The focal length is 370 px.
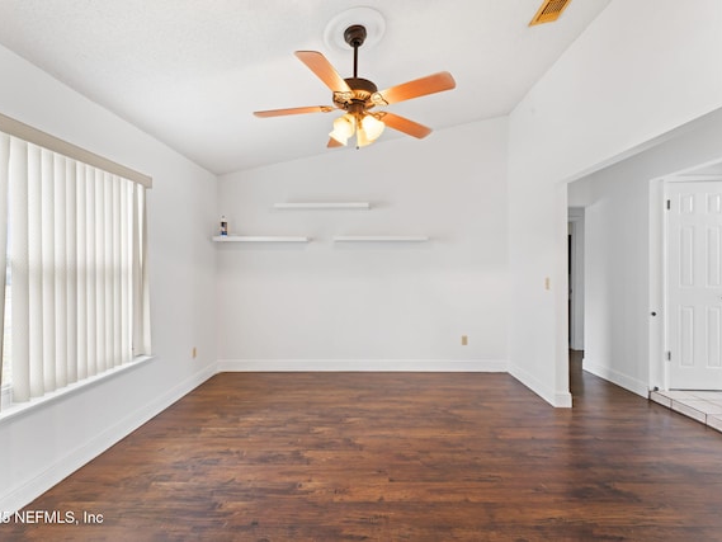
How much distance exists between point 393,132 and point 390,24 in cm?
208

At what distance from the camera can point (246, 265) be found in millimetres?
4671

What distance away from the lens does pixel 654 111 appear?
6.98 ft

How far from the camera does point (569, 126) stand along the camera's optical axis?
3079 mm

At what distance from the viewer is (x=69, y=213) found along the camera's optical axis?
2333 millimetres

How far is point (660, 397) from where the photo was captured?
3.37 metres

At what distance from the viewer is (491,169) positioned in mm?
4542

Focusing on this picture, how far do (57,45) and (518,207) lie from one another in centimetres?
407

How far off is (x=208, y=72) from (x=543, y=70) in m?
2.88

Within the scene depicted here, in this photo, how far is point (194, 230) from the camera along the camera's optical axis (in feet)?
13.3

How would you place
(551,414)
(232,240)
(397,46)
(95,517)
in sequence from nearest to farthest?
(95,517)
(397,46)
(551,414)
(232,240)

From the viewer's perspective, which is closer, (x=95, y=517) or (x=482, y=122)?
(x=95, y=517)

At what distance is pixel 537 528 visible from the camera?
1799 millimetres

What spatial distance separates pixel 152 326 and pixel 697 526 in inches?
150

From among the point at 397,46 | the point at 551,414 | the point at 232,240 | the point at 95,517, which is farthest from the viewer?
the point at 232,240

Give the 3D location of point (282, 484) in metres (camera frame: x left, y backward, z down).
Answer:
(0.46, -2.20, 1.25)

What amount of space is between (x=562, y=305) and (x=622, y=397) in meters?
1.16

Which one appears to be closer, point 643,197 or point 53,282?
point 53,282

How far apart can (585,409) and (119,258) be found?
405 cm

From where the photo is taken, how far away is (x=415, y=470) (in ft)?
7.65

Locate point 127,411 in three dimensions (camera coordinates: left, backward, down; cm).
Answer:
(178, -291, 108)

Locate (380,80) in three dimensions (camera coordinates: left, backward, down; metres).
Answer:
(-0.16, -3.00, -1.53)

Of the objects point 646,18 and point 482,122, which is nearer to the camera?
point 646,18
